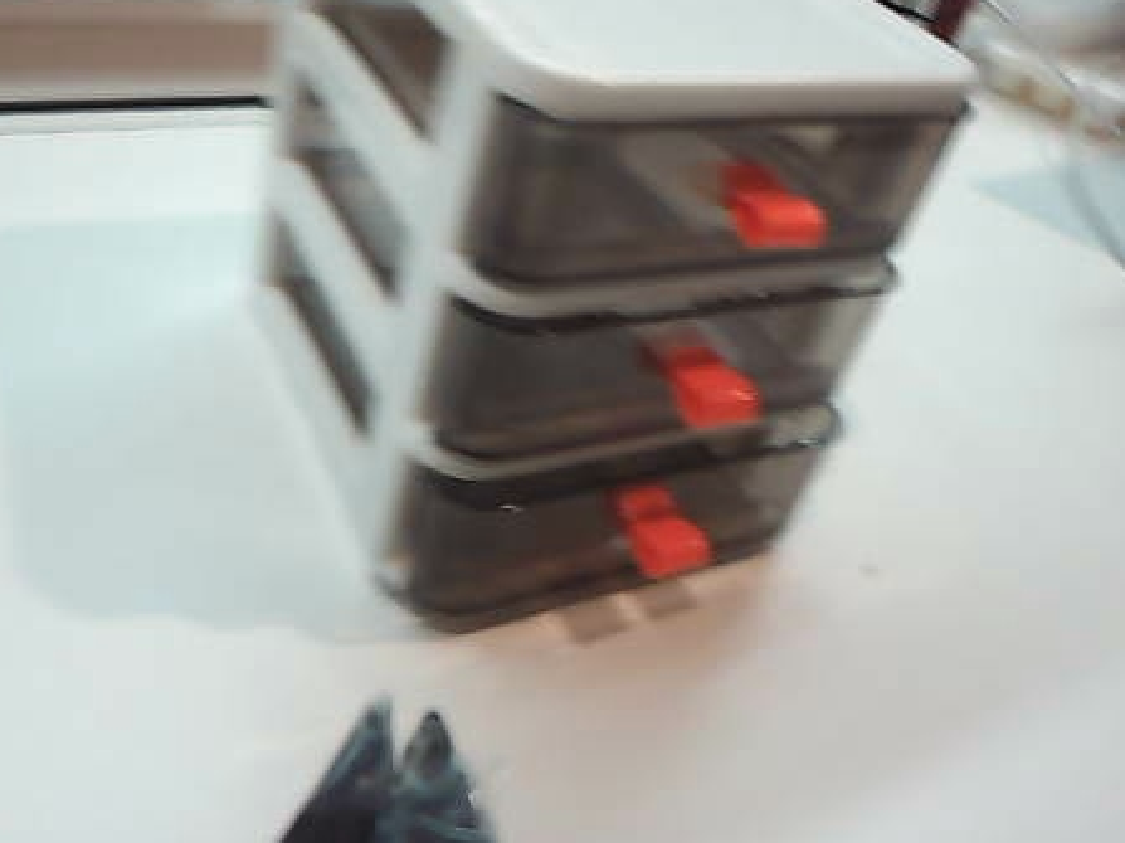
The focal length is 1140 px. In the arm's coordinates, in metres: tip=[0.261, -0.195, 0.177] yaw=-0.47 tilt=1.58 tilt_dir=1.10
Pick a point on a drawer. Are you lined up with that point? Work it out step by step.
Drawer: at (610, 225)
Going straight down, the gripper lands: below the picture
Gap right in the picture ≈ 0.035 m
Gap up in the picture ≈ 0.166 m
Picture right, in the arm's axes = (cos(yaw), sin(yaw)) = (cos(-0.47), sin(-0.47)) = (0.892, -0.453)
Picture up, in the arm's axes = (-sin(yaw), cos(yaw)) = (0.453, 0.892)
Move = gap right · picture right + gap up · picture up = 0.035 · (0.892, -0.453) + 0.166 · (0.453, 0.892) = (0.106, 0.132) m
Goal = tip + move = (0.261, -0.195) + (0.106, 0.132) = (0.367, -0.063) m
Length of the move = √(0.106² + 0.132²) = 0.169 m
Lined up (within 0.02 m)? 0.169 ≥ 0.02, so no
